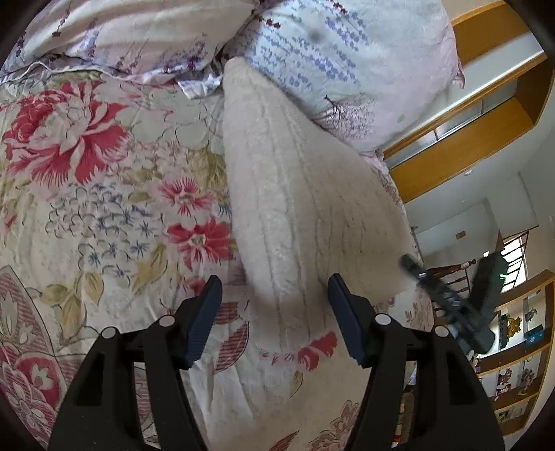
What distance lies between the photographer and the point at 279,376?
119 millimetres

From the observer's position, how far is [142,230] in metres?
0.104

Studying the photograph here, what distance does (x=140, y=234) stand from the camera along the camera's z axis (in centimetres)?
10.2

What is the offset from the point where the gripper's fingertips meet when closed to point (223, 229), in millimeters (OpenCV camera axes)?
(-36, -33, 15)

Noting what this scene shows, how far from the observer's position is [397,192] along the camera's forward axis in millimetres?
539

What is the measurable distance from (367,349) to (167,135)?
0.586 ft

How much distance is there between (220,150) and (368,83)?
24.6cm

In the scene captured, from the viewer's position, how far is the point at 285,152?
0.436 feet

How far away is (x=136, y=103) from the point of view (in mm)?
127

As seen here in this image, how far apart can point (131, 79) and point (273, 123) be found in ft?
0.491

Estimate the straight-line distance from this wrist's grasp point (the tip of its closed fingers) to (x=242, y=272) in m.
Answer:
0.024

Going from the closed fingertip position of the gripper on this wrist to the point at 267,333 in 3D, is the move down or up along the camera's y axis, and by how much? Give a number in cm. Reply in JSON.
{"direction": "down", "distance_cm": 2.4}

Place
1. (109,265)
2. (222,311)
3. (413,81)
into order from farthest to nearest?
1. (413,81)
2. (222,311)
3. (109,265)

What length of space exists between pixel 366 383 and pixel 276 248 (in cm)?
18.8

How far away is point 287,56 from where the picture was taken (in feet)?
0.641

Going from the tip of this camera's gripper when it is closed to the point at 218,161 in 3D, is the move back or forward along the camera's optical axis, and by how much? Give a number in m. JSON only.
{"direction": "forward", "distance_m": 0.033}

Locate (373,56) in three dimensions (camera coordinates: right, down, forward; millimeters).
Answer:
(133, -235, 200)

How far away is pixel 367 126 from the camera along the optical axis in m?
0.327

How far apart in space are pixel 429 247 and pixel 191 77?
4.665 m

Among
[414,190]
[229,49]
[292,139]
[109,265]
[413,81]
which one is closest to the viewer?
[109,265]

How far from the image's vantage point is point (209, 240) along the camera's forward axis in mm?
134

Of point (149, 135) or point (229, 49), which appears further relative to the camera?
point (229, 49)

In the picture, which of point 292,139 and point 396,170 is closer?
point 292,139

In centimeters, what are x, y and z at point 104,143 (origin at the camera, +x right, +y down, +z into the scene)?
(-11.8, -5.7, 10.2)

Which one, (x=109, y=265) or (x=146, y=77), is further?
(x=146, y=77)

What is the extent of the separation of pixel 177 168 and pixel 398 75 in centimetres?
34.0

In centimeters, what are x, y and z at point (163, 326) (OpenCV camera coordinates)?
(-4.4, 3.9, 6.8)
